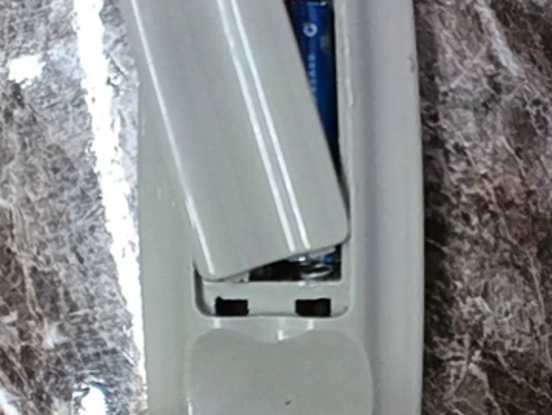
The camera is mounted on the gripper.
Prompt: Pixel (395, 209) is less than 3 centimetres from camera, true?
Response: No

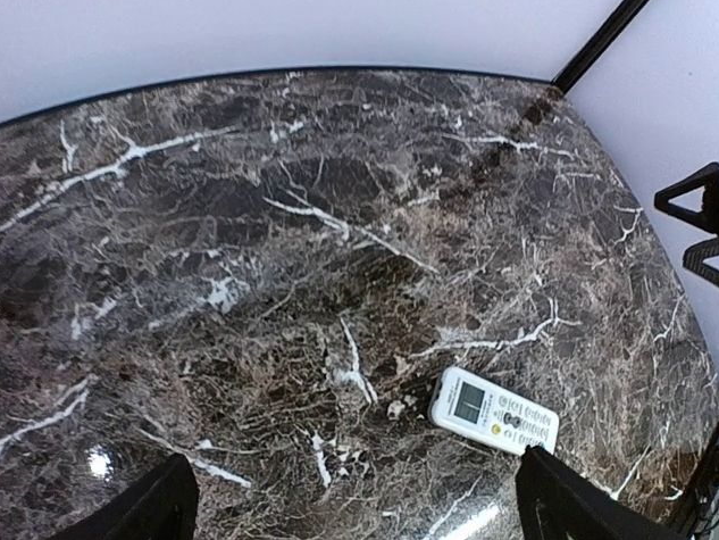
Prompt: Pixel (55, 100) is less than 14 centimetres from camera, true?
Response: No

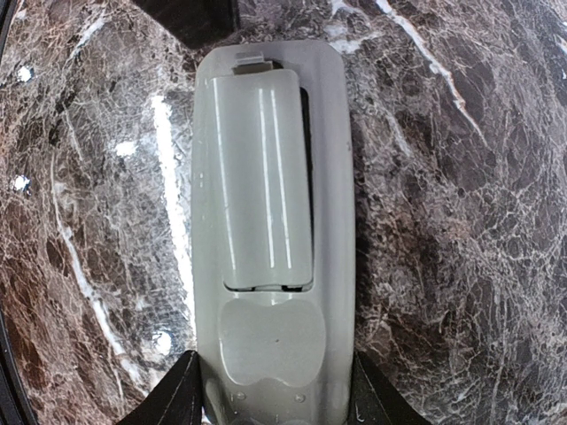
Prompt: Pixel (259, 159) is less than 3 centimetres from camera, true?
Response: No

